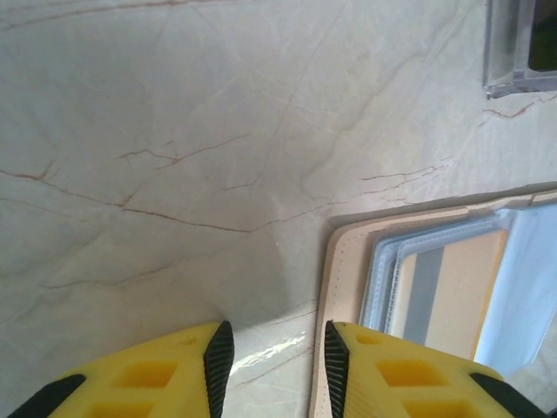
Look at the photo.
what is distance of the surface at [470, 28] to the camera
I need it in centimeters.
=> approximately 9.8cm
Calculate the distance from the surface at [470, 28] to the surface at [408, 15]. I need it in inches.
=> approximately 1.0in
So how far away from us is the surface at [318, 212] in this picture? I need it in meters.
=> approximately 0.094m
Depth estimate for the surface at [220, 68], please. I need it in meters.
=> approximately 0.069m
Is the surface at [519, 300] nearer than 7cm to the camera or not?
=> no
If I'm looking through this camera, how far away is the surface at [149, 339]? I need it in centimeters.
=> approximately 8.2cm
